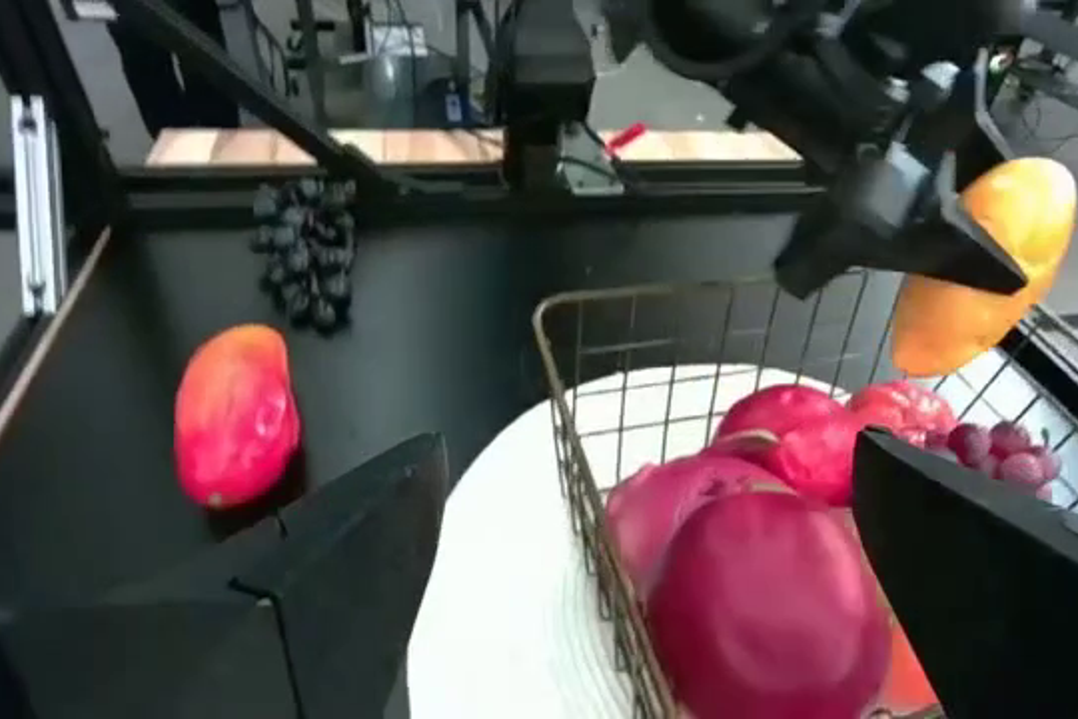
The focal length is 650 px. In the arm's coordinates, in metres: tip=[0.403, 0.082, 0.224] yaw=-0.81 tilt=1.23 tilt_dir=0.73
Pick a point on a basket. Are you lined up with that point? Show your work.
Basket: at (767, 498)
Spot straight below the gripper: below the image
Offset right in the image: about 0.050 m
Offset up in the image: about 0.061 m
Image right, in the arm's axes = (cos(yaw), sin(yaw)) = (cos(-0.81), sin(-0.81)) = (0.689, -0.724)
Image up, in the arm's axes = (-sin(yaw), cos(yaw)) = (0.724, 0.689)
Move = offset right * image right + offset up * image up = 0.050 * (0.689, -0.724) + 0.061 * (0.724, 0.689) = (0.079, 0.006) m
Goal = tip + move = (0.403, 0.082) + (0.079, 0.006) = (0.482, 0.088) m
Length of the move = sqrt(0.079^2 + 0.006^2) = 0.079 m
Lined up (within 0.02 m)? 0.079 >= 0.02, so no
